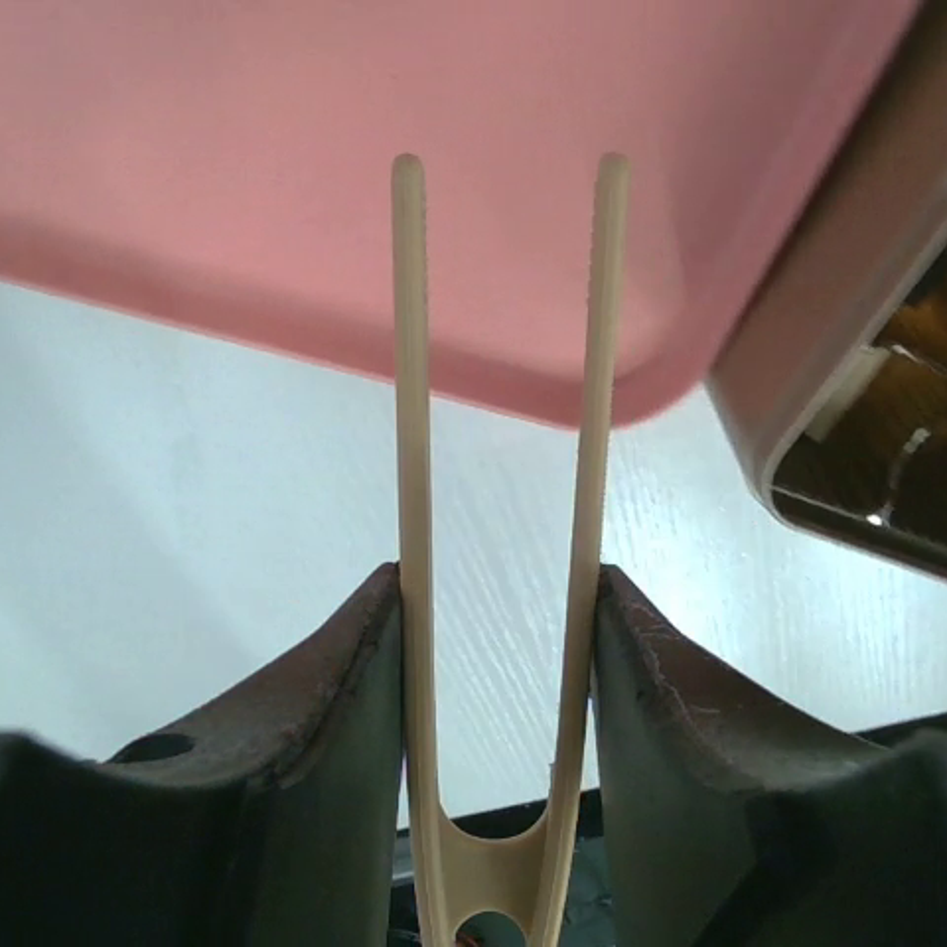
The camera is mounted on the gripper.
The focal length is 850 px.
(1) distance gripper fingertips→the pink tray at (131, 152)?
[1] 143 millimeters [2] 545 millimeters [3] 279 millimeters
Solution: [1] 143 millimeters
